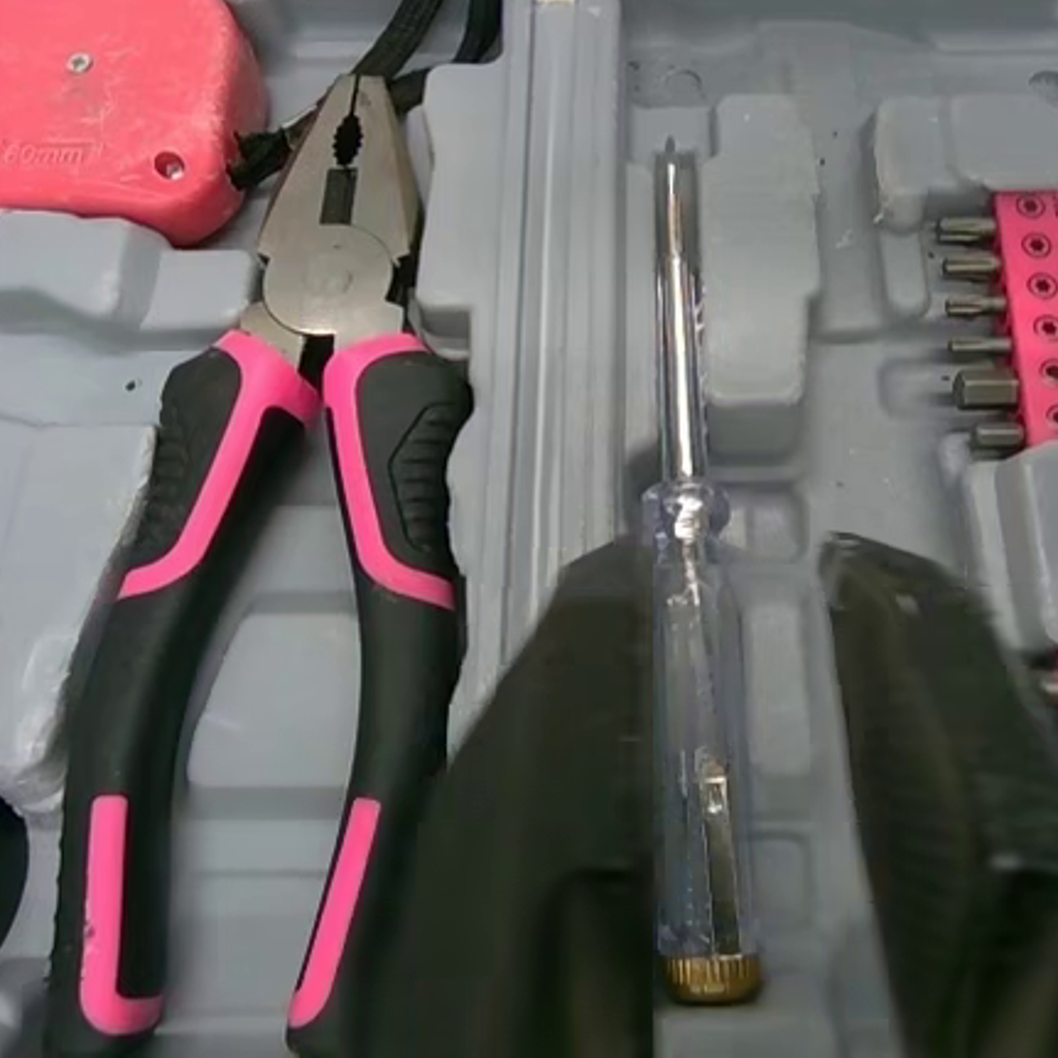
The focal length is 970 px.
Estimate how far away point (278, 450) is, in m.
0.148
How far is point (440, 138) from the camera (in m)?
0.168
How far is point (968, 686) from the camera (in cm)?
7.0
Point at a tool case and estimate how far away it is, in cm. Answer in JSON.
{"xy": [867, 74], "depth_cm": 18.3}
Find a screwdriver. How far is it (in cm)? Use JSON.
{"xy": [705, 855], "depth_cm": 12.4}
